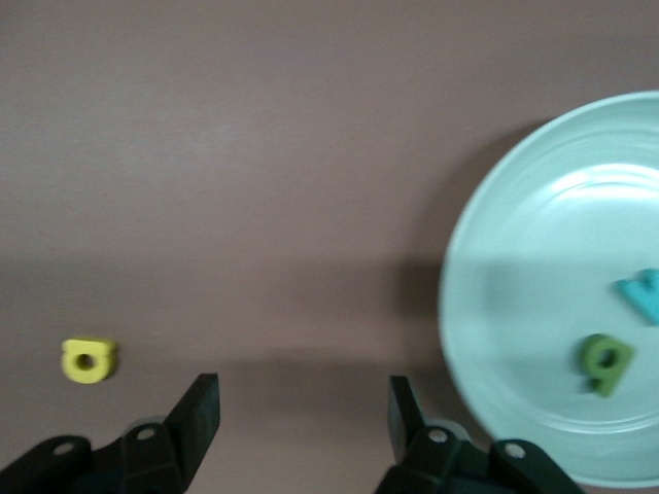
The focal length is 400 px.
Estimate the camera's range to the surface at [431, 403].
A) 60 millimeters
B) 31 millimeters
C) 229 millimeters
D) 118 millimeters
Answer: C
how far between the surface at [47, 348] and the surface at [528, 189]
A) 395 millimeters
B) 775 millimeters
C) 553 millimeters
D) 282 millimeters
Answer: D
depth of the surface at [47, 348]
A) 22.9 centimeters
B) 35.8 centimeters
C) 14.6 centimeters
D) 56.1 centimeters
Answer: A
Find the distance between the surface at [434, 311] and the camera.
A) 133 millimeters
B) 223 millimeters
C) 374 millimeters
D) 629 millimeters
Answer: B
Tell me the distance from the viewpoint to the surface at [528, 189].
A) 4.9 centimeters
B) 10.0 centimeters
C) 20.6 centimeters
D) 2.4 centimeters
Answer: C
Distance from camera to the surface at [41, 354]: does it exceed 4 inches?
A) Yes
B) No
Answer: A
